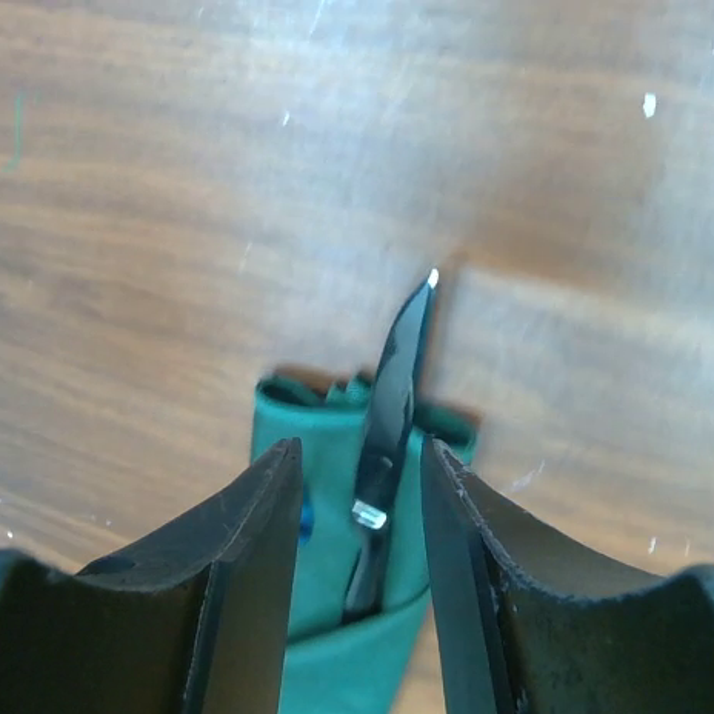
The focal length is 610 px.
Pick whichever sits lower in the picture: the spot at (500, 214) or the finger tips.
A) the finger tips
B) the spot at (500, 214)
A
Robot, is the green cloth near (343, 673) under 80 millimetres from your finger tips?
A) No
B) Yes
A
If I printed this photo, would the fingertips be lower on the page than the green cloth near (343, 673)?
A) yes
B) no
B
